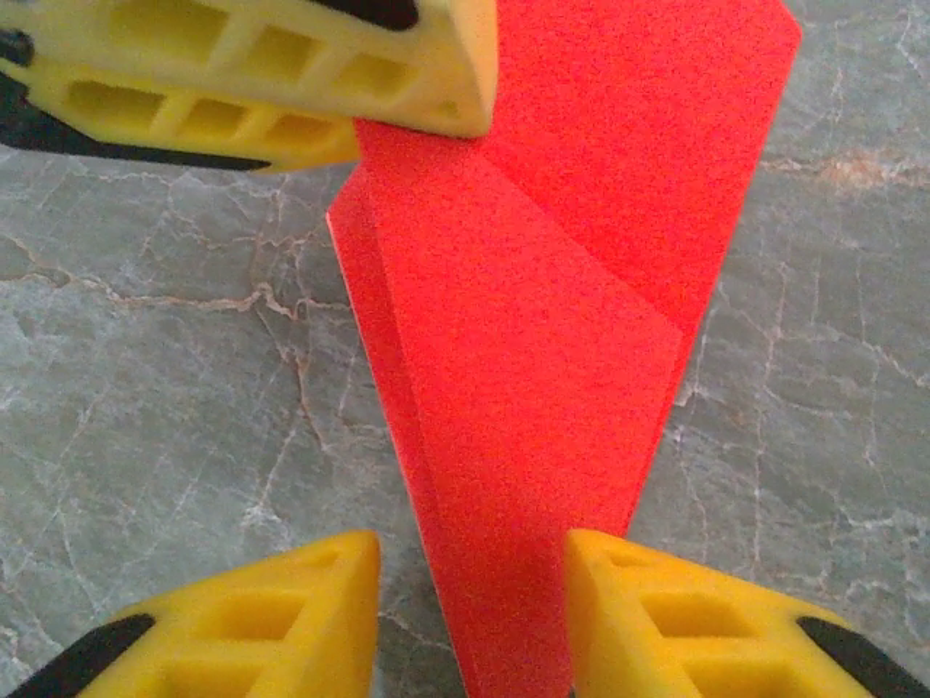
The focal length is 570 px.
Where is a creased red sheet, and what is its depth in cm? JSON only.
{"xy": [531, 268], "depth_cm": 10.7}
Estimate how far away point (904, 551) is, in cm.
11.1
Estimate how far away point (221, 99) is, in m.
0.071
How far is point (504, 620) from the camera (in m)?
0.102
